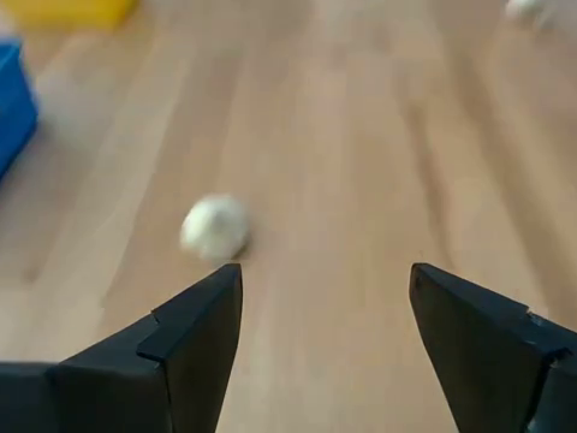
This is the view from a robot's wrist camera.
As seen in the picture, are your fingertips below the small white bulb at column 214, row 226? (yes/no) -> Yes.
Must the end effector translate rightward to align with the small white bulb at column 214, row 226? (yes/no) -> No.
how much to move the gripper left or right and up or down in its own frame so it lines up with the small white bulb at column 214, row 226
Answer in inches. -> 2 inches to the left and 1 inch down.
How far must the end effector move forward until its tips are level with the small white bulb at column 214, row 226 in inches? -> About 4 inches.
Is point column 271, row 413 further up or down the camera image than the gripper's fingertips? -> In the camera image, point column 271, row 413 appears further down.
